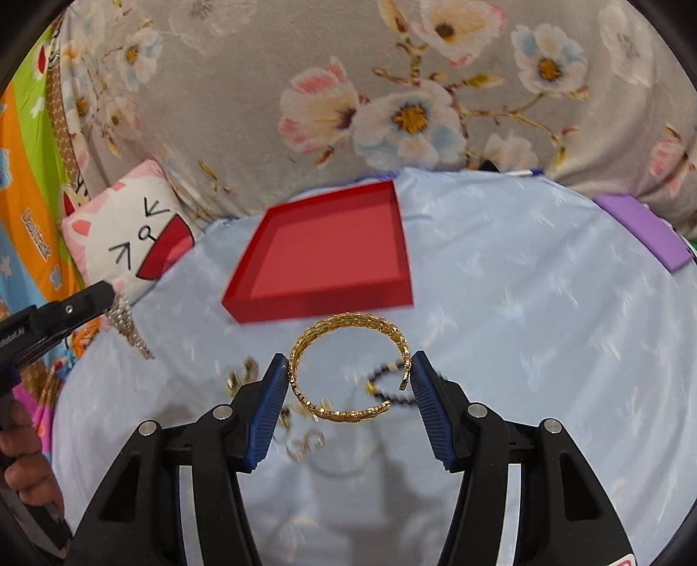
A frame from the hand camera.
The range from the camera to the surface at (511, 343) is 23.2cm.
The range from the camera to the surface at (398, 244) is 38.5cm.
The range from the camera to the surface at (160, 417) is 25.4cm.
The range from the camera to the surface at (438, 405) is 8.1cm.
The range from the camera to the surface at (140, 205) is 49.0cm.
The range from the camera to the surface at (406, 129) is 44.4cm.
